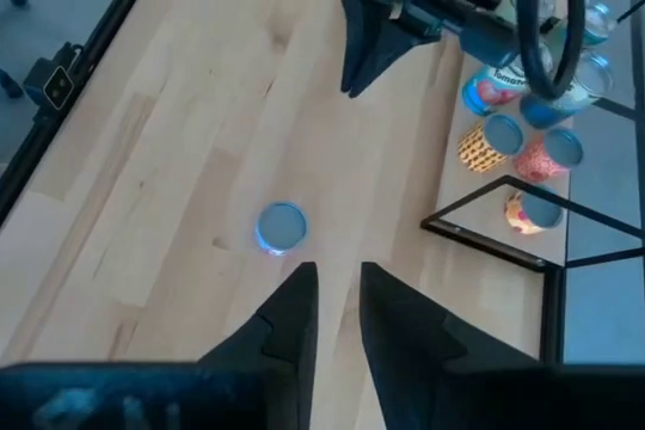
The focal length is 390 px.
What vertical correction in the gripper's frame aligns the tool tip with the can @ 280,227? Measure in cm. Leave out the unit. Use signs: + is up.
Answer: -14.0
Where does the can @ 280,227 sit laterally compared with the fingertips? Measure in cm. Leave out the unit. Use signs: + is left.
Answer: 2.8
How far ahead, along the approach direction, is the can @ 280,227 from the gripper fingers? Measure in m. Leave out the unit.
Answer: 0.371
